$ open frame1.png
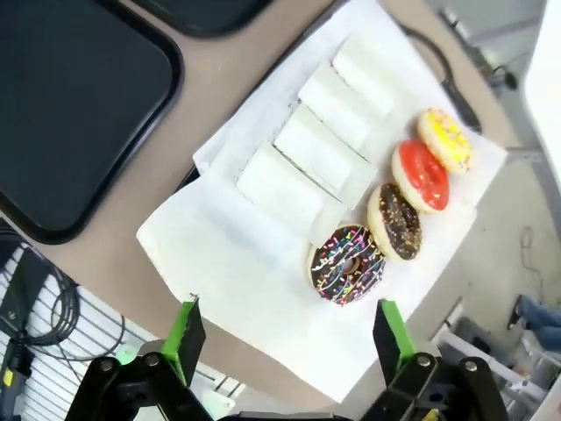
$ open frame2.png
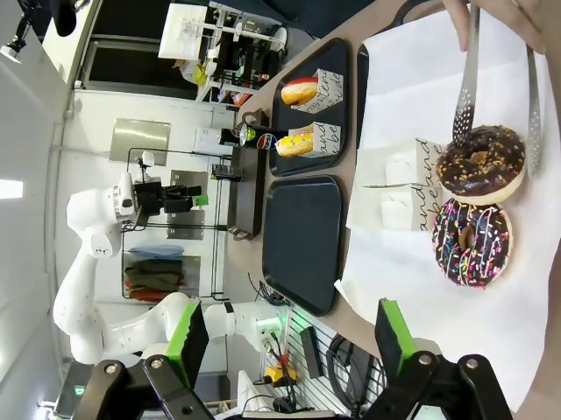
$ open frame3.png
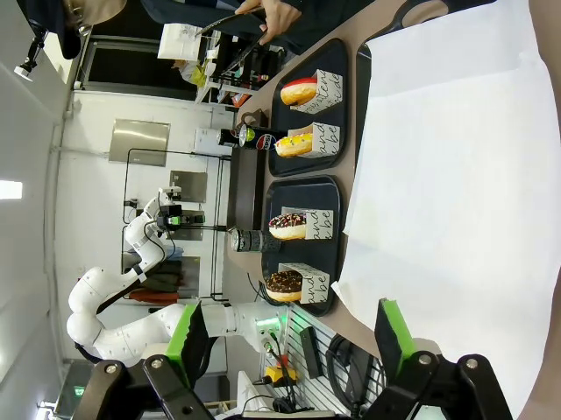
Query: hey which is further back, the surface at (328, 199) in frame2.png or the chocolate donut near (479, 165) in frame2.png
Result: The surface at (328, 199) in frame2.png.
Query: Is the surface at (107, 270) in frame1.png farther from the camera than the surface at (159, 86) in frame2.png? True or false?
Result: False.
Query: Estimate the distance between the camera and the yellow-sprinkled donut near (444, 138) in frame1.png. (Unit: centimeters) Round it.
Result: 33 cm.
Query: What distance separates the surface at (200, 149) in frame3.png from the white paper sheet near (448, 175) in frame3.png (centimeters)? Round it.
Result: 373 cm.
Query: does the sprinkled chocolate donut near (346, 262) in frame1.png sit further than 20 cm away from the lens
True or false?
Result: True.
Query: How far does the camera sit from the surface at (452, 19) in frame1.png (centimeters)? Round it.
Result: 124 cm.
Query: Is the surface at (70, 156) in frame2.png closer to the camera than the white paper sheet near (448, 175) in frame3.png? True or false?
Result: False.
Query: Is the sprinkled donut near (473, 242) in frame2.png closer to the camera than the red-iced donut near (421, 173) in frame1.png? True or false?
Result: True.
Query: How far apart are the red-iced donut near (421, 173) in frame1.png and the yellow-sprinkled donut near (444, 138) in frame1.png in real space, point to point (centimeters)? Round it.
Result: 6 cm.
